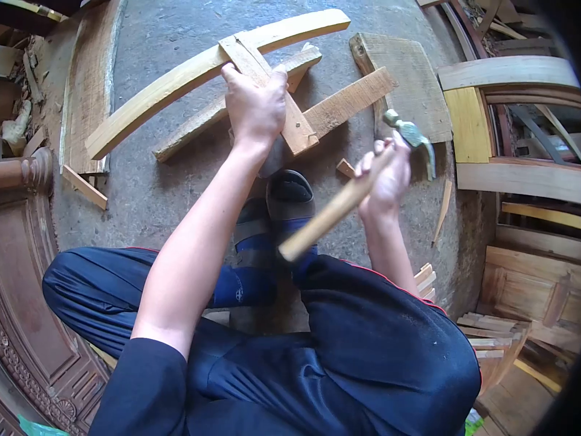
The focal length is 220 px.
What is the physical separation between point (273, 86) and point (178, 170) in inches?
13.74

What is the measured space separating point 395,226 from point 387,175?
0.071 m

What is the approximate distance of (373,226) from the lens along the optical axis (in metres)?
0.300

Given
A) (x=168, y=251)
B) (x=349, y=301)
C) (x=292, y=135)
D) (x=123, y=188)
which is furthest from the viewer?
(x=123, y=188)

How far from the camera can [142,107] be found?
9.56 inches

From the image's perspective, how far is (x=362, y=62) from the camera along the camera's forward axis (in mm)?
507

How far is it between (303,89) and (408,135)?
0.327 meters

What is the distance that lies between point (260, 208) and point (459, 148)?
28.52 inches

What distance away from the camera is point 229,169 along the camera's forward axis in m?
0.236

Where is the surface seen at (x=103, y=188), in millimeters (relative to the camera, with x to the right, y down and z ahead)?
(-492, -81, 435)

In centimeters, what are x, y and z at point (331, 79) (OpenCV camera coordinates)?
(12.0, -37.3, 51.6)

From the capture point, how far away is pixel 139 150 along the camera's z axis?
449 mm

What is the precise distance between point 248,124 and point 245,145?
2.7cm

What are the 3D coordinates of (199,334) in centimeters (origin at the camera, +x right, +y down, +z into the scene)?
(-17.0, 22.6, 36.3)

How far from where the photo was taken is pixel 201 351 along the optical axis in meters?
0.301

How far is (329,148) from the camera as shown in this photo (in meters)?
0.541

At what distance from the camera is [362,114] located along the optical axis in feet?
1.776

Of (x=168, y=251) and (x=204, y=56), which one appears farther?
(x=204, y=56)

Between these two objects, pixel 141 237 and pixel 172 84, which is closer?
pixel 172 84

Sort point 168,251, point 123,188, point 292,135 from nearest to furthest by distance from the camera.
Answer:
point 168,251 < point 292,135 < point 123,188

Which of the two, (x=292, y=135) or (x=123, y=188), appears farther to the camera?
(x=123, y=188)

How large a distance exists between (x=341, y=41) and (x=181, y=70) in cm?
51.0

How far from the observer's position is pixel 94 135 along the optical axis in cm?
23.1
